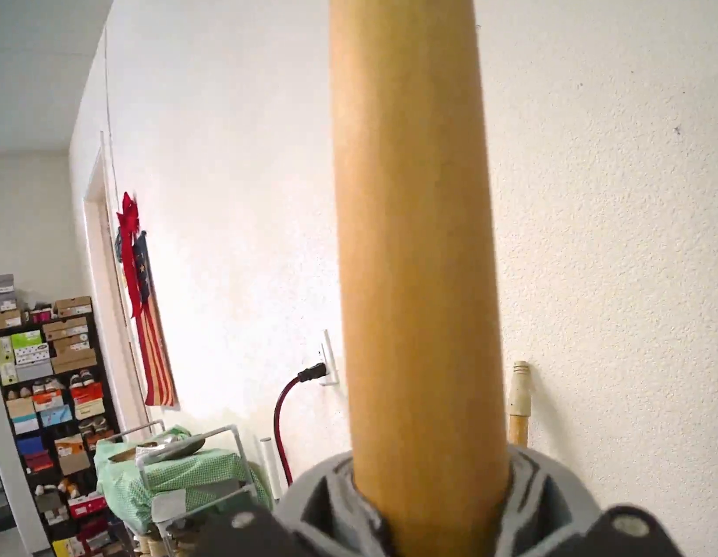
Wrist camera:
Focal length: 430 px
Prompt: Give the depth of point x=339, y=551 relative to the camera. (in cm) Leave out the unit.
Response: 7.3

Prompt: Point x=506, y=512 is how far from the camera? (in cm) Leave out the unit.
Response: 8.1

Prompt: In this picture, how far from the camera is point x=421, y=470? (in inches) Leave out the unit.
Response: 3.2

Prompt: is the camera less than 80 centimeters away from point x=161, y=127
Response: No.

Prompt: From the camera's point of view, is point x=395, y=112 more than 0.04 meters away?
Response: Yes.

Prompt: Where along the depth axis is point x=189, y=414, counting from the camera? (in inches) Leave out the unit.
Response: 64.8

